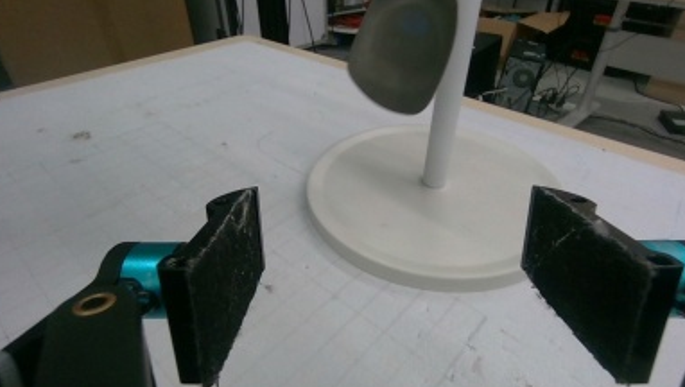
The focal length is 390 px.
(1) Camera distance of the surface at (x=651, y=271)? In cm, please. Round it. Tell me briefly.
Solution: The surface at (x=651, y=271) sits 6cm from the camera.
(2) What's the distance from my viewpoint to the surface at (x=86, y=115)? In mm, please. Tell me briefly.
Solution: The range from the camera to the surface at (x=86, y=115) is 457mm.
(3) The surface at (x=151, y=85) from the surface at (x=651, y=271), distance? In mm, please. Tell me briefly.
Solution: The Euclidean distance from the surface at (x=151, y=85) to the surface at (x=651, y=271) measures 590mm.
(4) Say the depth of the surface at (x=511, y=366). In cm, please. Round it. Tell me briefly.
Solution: The camera is separated from the surface at (x=511, y=366) by 20cm.
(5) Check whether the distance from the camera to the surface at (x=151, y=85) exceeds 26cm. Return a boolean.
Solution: true
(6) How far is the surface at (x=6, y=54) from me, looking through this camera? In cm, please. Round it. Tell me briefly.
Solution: In camera coordinates, the surface at (x=6, y=54) has a depth of 125cm.
